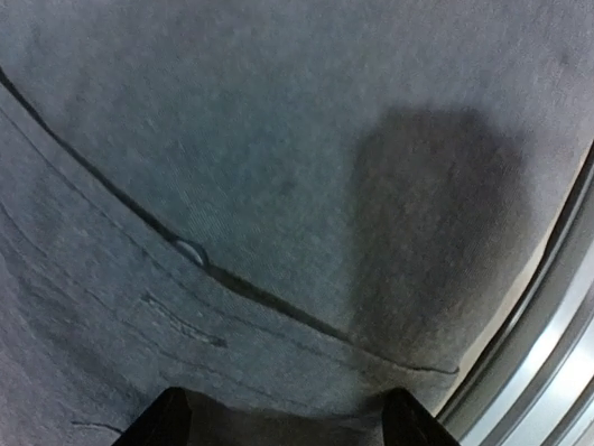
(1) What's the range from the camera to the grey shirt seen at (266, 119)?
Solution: 8.2 centimeters
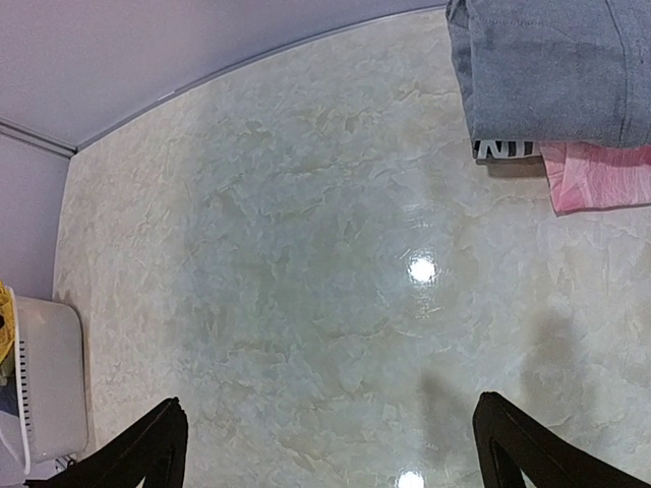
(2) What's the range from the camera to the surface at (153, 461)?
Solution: 7.1 centimeters
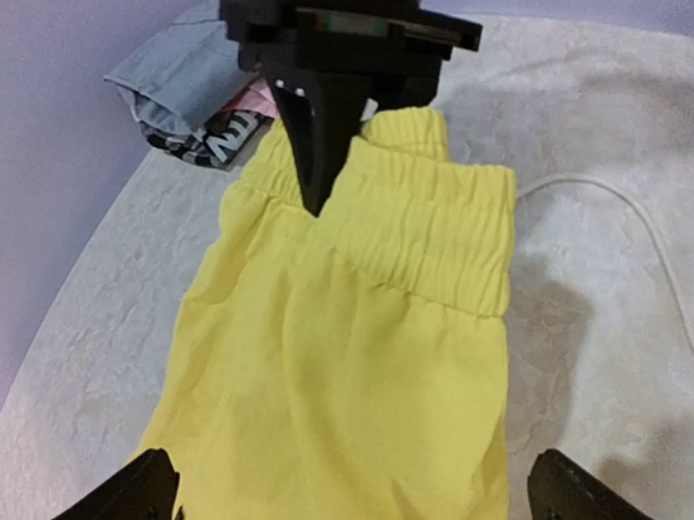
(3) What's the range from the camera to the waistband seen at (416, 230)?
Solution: 14.4 centimeters
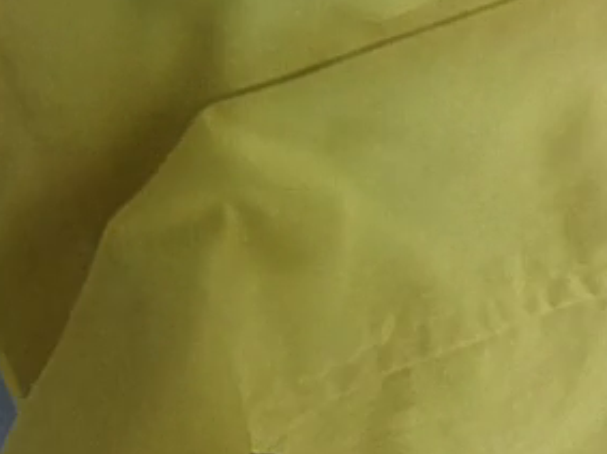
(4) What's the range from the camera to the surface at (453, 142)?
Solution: 12.0 centimeters
